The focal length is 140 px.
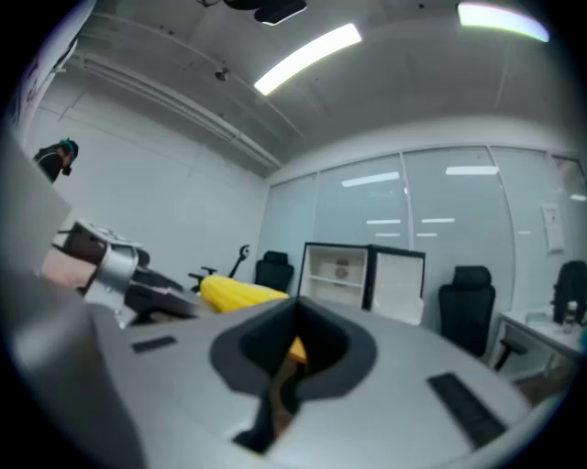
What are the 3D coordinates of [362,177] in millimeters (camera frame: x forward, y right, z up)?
(1407, 749, 613)

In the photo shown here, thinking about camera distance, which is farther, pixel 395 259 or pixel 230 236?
pixel 230 236

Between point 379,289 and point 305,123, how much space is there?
9.335 feet

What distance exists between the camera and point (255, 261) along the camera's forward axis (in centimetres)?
230.8

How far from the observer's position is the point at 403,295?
539 mm

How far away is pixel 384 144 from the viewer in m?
1.290

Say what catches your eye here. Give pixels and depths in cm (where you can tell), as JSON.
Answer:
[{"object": "fridge", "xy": [353, 275], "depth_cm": 83.2}, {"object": "corn", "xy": [240, 293]}]

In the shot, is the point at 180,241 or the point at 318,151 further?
the point at 318,151

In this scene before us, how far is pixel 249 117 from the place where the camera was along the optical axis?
2129 millimetres

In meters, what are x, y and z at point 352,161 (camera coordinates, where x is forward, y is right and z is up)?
(1.507, 0.688, 0.853)

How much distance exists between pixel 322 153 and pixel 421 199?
1.448m

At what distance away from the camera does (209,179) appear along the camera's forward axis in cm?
191.9

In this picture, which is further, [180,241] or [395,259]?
[180,241]

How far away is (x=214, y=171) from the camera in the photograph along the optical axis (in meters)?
1.979

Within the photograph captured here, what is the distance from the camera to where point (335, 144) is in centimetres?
176.0

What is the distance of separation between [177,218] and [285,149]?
2243 millimetres

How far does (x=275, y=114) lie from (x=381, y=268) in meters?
2.913

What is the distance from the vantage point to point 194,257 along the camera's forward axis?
168.3cm
